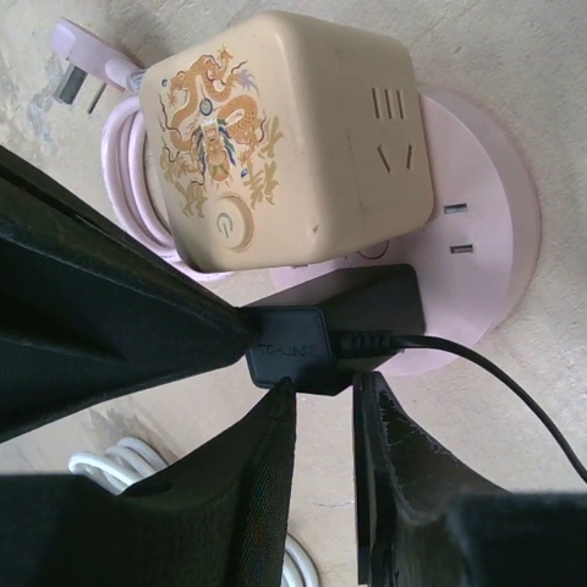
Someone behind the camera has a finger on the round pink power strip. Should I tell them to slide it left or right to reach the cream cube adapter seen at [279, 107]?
left
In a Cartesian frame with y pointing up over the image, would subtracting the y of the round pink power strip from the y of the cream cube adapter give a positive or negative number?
positive
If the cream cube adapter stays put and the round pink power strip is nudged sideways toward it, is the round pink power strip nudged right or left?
left
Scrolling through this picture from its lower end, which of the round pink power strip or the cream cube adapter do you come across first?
the round pink power strip
